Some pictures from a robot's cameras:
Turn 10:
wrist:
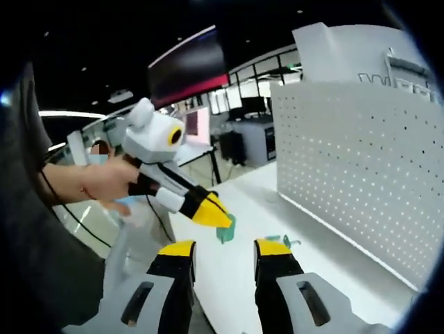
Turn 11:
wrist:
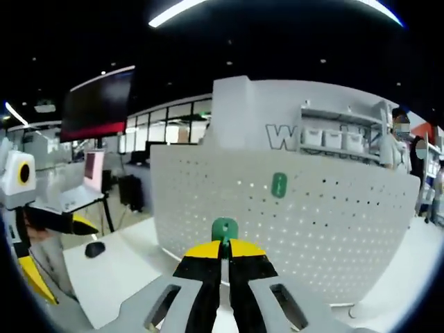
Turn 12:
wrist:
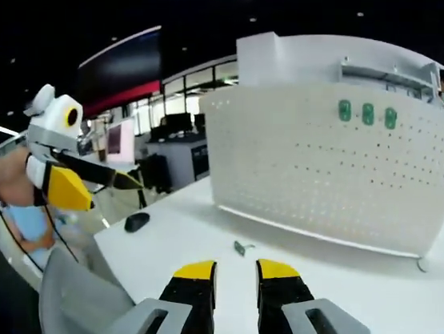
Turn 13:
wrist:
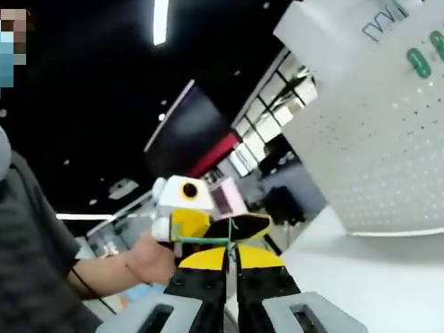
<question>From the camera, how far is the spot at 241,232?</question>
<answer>0.7 ft</answer>
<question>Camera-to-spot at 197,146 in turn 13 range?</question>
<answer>2.7 ft</answer>
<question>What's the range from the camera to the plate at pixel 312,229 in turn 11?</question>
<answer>0.7 ft</answer>
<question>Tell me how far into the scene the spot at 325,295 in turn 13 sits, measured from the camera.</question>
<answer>1.0 ft</answer>
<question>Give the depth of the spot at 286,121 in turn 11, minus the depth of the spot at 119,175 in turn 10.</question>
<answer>7.4 ft</answer>
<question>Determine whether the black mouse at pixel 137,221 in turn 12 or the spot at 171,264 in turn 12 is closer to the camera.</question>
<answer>the spot at 171,264 in turn 12</answer>
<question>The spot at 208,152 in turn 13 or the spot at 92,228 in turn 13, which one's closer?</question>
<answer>the spot at 208,152 in turn 13</answer>
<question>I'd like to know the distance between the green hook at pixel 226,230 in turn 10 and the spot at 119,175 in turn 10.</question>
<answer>0.5 ft</answer>
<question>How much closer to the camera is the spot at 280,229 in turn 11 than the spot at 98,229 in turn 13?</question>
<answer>14.0 ft</answer>
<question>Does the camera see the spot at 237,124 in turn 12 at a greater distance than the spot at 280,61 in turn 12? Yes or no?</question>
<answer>no</answer>
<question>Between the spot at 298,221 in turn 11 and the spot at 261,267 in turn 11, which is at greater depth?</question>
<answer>the spot at 298,221 in turn 11</answer>
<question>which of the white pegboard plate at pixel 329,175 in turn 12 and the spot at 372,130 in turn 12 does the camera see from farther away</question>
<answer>the white pegboard plate at pixel 329,175 in turn 12</answer>
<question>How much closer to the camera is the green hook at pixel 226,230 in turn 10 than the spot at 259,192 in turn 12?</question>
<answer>0.9 ft</answer>
